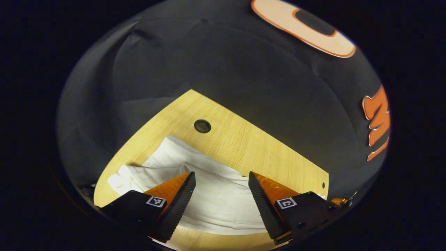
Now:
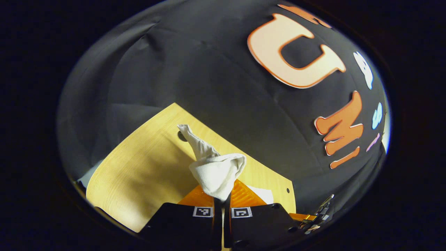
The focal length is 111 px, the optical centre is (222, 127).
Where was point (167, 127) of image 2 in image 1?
[183, 118]
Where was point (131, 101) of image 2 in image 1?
[140, 96]
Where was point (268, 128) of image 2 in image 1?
[309, 111]
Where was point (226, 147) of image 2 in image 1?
[258, 136]
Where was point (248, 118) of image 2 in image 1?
[283, 98]
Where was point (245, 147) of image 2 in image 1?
[282, 136]
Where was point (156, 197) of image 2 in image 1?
hidden
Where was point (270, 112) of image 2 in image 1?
[310, 89]
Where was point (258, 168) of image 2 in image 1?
[296, 160]
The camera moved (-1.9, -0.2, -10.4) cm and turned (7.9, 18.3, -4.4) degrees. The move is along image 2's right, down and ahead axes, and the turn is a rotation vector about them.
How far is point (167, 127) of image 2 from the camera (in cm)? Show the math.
In image 1: (183, 118)
Lens distortion: too large to triangulate
Depth ~ 40.5 cm
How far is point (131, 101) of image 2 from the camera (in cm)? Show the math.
In image 1: (140, 96)
Lens distortion: too large to triangulate
Depth ~ 33.9 cm
